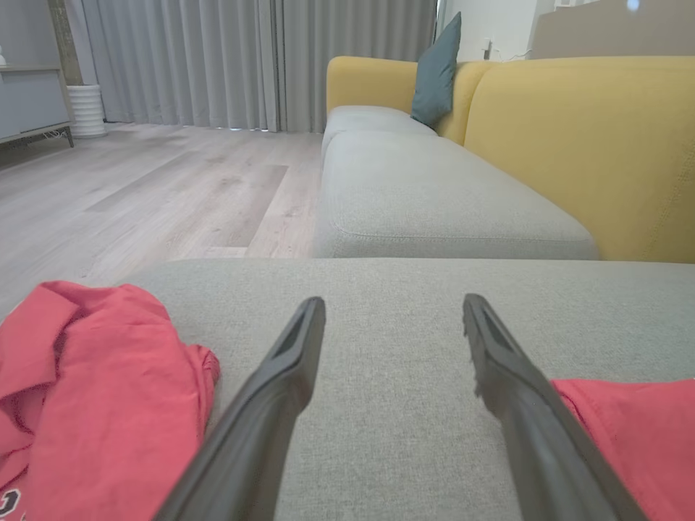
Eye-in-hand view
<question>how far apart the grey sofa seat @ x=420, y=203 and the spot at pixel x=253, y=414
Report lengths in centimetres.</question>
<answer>About 66 cm.</answer>
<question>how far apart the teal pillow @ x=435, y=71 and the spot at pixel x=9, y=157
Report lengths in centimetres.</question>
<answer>About 255 cm.</answer>
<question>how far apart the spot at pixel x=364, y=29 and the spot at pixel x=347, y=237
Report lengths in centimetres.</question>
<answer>About 337 cm.</answer>
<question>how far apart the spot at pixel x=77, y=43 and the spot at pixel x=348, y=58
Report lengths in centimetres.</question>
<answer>About 227 cm.</answer>
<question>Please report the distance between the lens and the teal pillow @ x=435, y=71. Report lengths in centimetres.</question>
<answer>About 175 cm.</answer>
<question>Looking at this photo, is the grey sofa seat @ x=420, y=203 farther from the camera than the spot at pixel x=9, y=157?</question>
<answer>No.</answer>
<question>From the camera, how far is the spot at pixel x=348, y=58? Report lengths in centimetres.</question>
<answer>About 271 cm.</answer>
